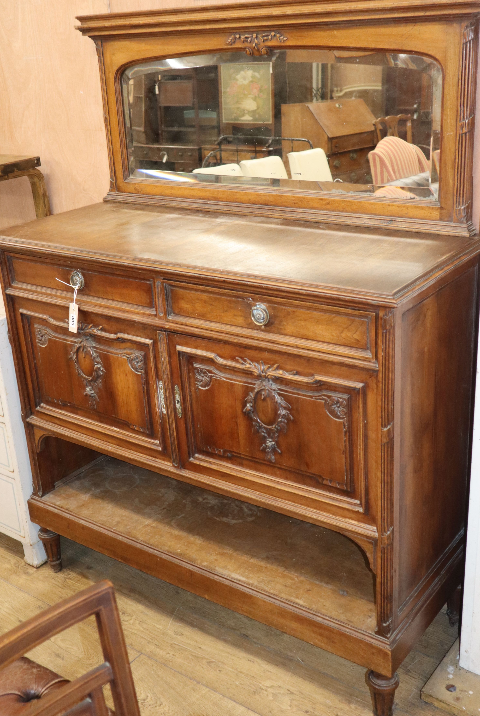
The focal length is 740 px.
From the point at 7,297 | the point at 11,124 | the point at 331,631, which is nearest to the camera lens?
the point at 331,631

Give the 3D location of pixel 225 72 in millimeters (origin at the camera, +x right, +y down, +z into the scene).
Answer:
(-41, -784, 2019)

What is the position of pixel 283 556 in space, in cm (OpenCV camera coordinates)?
(12, 54, 200)

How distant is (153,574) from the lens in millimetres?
2107

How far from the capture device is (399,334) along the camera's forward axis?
1.45 meters

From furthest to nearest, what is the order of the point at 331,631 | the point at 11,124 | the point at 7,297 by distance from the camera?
the point at 11,124 → the point at 7,297 → the point at 331,631

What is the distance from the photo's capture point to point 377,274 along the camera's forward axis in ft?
4.94

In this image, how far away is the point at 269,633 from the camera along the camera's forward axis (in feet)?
6.92

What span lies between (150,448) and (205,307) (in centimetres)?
48

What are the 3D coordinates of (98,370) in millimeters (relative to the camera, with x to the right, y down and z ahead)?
(-383, 34, 1994)

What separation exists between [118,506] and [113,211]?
91cm

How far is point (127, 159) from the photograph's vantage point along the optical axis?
7.66ft

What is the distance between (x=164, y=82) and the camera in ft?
7.07

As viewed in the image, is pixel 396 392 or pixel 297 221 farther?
pixel 297 221

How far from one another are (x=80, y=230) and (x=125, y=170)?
41cm

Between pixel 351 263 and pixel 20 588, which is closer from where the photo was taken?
pixel 351 263

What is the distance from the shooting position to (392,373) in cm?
146

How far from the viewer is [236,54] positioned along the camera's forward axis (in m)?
1.99

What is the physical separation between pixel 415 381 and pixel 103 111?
1461 millimetres

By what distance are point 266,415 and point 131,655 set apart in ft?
2.81

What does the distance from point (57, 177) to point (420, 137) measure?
4.71ft

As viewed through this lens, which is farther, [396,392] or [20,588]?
[20,588]

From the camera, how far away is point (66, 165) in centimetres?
263
